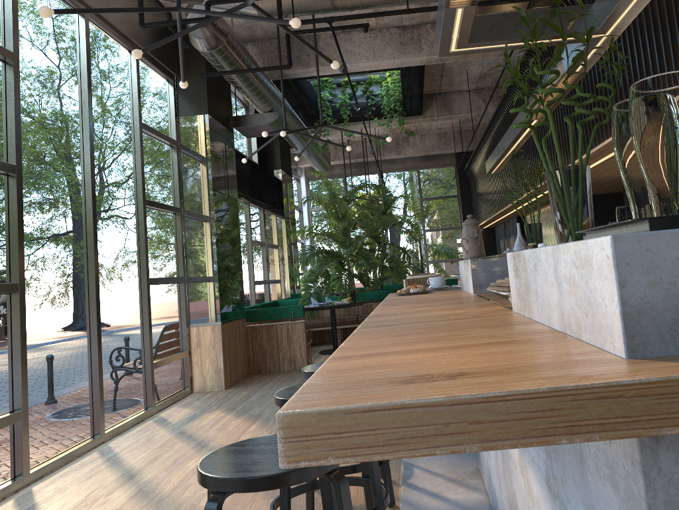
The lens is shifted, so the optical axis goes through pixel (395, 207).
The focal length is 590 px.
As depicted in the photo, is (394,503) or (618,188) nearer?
(394,503)

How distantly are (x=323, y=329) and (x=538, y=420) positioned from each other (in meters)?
9.89

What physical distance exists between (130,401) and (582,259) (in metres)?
5.65

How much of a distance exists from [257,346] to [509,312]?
6.88 metres

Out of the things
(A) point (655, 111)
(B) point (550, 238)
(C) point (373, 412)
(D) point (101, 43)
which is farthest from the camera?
(B) point (550, 238)

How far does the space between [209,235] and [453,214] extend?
9.00 meters

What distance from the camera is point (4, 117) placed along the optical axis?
13.5ft

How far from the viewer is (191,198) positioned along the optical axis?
278 inches

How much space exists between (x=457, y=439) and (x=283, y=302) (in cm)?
1048

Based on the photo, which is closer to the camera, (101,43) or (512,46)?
(512,46)

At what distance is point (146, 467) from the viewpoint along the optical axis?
4.06m

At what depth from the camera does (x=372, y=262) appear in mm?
10944

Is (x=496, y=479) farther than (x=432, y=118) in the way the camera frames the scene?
No

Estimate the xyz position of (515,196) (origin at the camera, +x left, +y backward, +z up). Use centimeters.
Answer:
(-183, -900, 18)

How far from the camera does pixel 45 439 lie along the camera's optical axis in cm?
422

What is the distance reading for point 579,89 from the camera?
261 centimetres

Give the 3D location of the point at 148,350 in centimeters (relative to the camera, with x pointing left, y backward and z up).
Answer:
(245, -586, -141)

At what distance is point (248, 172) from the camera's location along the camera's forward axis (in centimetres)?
990

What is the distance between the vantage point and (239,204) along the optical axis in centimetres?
969

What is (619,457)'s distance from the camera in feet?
2.53

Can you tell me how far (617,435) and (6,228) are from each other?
4483mm

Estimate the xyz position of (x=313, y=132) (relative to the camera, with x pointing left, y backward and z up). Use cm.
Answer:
(160, -1139, 146)

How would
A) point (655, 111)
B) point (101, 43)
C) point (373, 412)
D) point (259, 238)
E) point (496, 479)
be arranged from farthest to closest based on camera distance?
point (259, 238)
point (101, 43)
point (496, 479)
point (655, 111)
point (373, 412)
